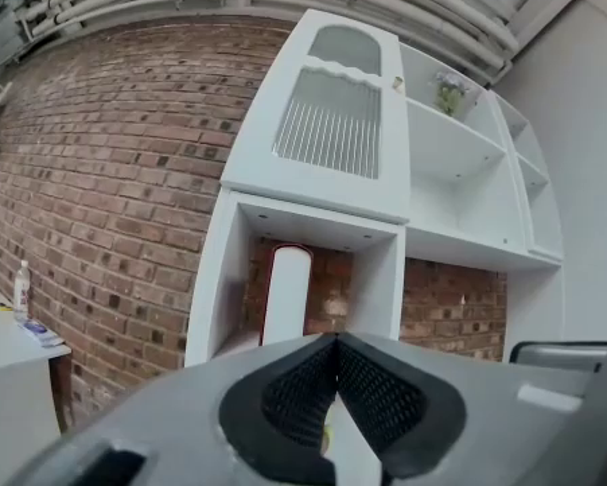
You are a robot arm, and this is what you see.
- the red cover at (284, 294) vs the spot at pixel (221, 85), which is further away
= spot at pixel (221, 85)
